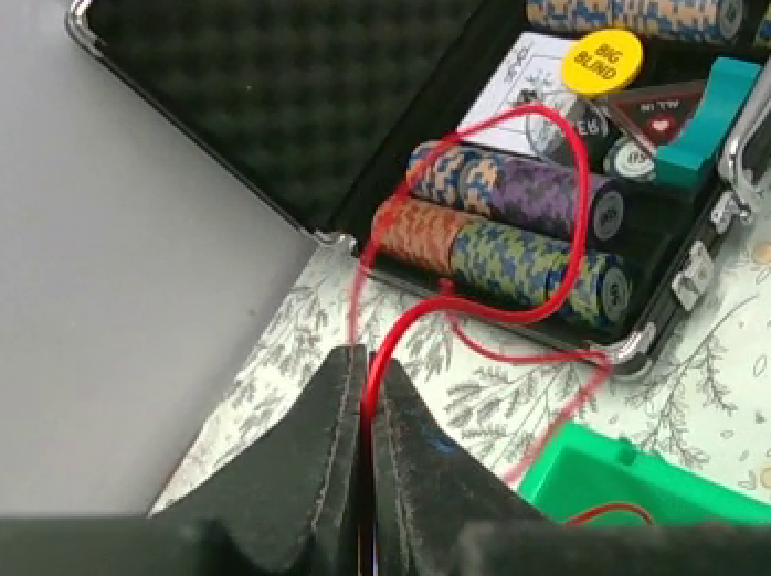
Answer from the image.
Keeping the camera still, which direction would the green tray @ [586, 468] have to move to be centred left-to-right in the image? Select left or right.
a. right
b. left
b
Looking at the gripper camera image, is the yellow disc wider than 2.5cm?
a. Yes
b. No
a
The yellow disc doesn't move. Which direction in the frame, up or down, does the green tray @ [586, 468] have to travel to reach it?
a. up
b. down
a
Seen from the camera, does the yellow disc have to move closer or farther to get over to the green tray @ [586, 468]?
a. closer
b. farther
a
